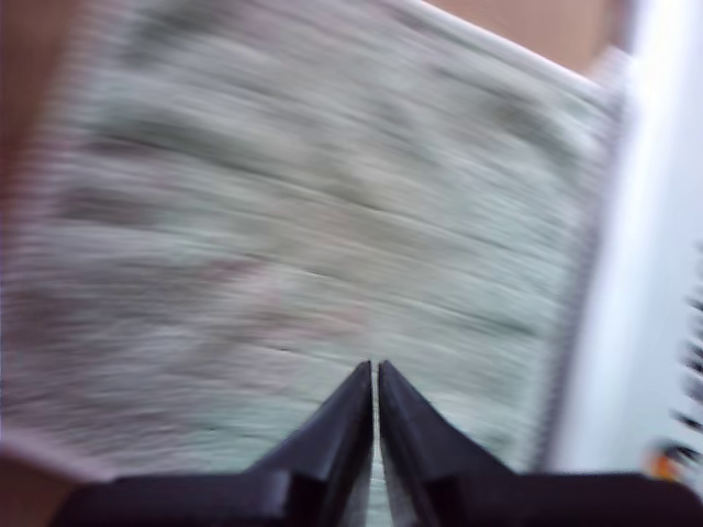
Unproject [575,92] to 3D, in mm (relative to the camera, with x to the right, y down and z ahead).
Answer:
(130, -107, 302)

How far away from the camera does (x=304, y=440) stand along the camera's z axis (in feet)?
0.296

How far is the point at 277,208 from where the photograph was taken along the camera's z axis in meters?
0.244

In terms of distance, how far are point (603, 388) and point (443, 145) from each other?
6.55 inches

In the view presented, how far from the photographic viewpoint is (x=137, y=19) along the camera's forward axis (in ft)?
0.797

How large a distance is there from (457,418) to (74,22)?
0.271 metres

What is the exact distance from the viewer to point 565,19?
0.304m

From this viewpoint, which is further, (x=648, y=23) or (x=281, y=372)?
(x=648, y=23)

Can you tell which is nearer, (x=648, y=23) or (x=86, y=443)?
(x=86, y=443)

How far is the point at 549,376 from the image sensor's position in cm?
28.3

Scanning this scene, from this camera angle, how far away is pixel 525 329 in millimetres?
278

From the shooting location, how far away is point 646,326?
0.298m

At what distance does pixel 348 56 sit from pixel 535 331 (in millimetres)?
181

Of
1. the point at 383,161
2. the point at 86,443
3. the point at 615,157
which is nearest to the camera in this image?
the point at 86,443

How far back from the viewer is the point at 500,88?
0.943 ft

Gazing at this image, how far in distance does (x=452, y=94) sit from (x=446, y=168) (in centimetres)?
4.3

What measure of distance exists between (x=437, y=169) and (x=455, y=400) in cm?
12.3

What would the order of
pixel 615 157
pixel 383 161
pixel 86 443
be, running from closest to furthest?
pixel 86 443 → pixel 383 161 → pixel 615 157

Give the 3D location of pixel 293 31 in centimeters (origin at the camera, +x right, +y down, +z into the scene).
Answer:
(-3.4, -12.3, 25.8)

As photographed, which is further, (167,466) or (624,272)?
(624,272)

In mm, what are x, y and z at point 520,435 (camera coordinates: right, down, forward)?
(88, 91, 272)

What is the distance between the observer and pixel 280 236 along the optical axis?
0.796 feet

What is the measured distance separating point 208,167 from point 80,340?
9.8 centimetres
